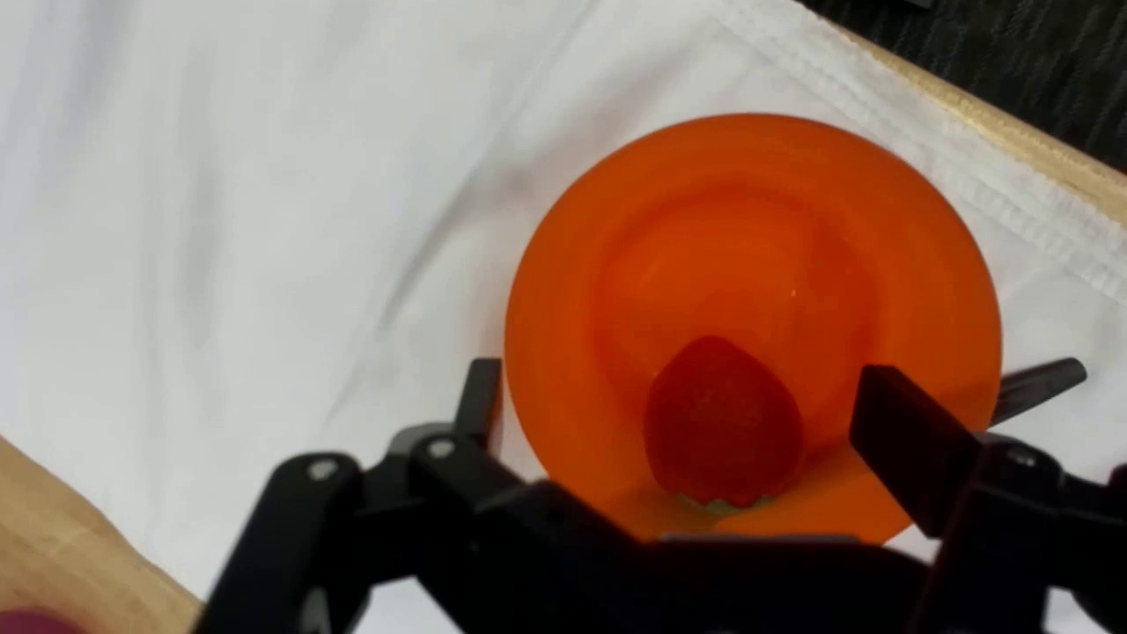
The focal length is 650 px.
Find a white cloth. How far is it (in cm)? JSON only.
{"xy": [264, 219], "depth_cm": 23.5}
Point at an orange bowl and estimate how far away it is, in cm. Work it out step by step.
Location: (739, 150)
Edges: (506, 321), (999, 332)
Apparent span = √((999 - 506)² + (332 - 321)²) = 493 px
Actual span ≈ 12.3 cm
Distance from the camera = focal length × actual span / apparent span = 650 × 12.3 / 493 = 16.2 cm
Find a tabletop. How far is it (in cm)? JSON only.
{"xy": [53, 520], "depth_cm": 29.6}
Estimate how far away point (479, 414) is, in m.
0.13
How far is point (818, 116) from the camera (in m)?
0.19
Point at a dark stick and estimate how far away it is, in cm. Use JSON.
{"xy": [1043, 387], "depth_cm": 19.0}
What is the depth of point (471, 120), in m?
0.21
